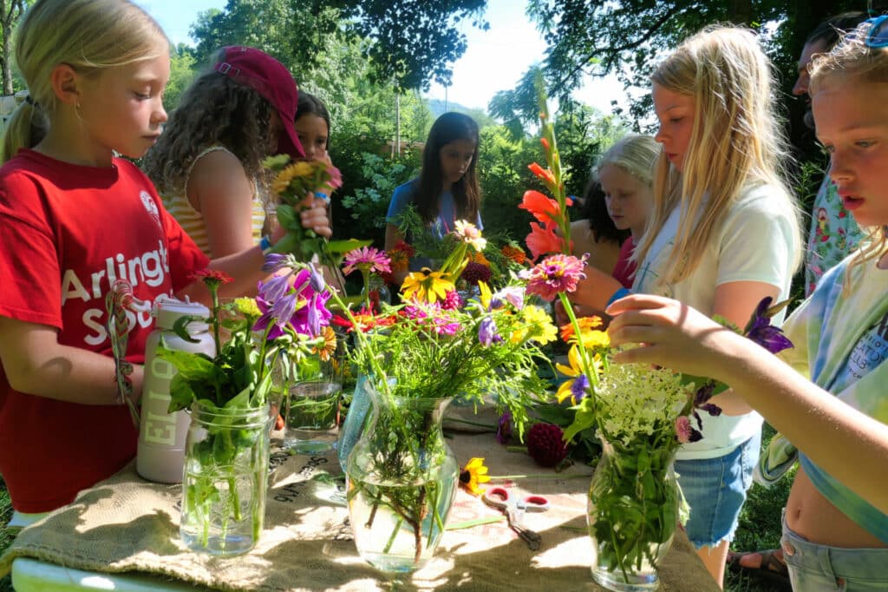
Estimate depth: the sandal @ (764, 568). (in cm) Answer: Roughly 222.3 cm.
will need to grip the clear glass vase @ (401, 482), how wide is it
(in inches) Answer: It measures about 4.7 in.
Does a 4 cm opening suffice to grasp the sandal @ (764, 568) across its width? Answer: nope
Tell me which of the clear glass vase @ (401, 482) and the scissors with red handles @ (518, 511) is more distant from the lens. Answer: The scissors with red handles, I'd say.
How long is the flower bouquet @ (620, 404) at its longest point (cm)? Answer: around 54.4 cm
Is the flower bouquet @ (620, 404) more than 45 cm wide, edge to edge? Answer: nope
